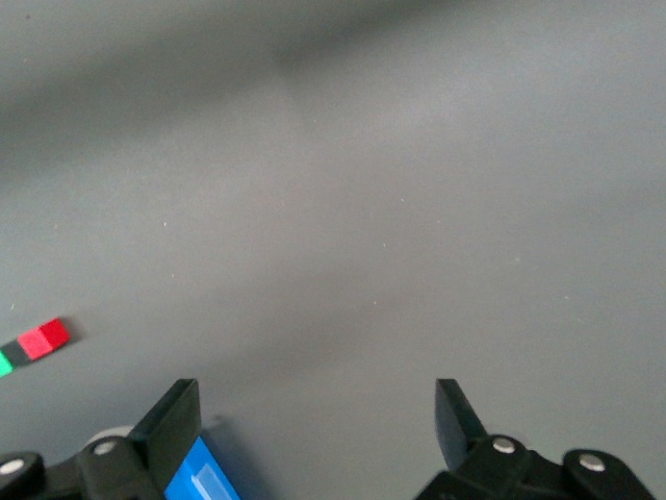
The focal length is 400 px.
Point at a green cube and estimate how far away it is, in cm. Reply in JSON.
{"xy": [5, 367], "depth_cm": 57.6}
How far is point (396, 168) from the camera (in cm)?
49.3
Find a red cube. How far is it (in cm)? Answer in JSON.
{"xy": [47, 338], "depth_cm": 53.5}
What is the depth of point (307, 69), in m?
0.469
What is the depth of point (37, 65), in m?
0.479
